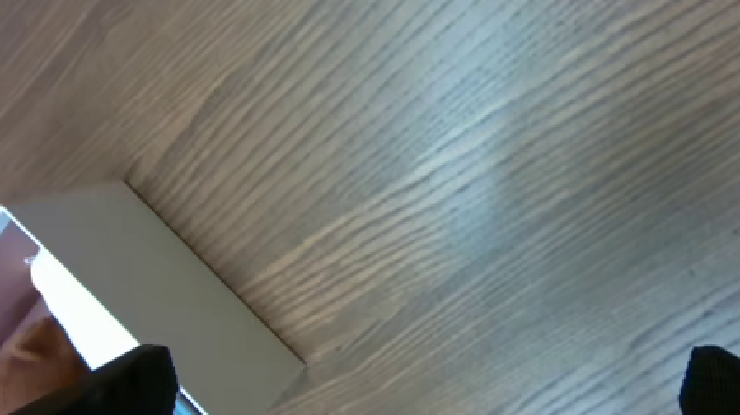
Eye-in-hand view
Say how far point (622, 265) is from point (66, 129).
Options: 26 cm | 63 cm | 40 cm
40 cm
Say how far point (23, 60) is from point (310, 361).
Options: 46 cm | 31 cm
31 cm
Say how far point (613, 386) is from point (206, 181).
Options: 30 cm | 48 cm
30 cm
